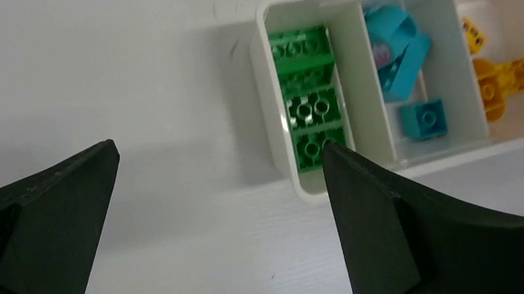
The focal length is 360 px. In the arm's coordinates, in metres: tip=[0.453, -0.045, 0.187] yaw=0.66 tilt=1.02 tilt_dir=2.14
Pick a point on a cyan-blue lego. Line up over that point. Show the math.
Cyan-blue lego: pixel (423, 118)
Where the gripper would land: (196, 153)
Gap right in the image ≈ 0.206 m
Gap up in the image ≈ 0.030 m
Image right, in the arm's axes = (cos(yaw), sin(yaw)) = (cos(0.66), sin(0.66)) = (0.790, 0.613)
Image up, in the arm's axes = (-sin(yaw), cos(yaw)) = (-0.613, 0.790)
Move = gap right · image right + gap up · image up = 0.206 · (0.790, 0.613) + 0.030 · (-0.613, 0.790) = (0.144, 0.150) m
Goal = tip + move = (0.453, -0.045) + (0.144, 0.150) = (0.597, 0.105) m
Length of the move = √(0.144² + 0.150²) = 0.208 m
Already lined up (within 0.02 m)? 0.208 ≥ 0.02, so no
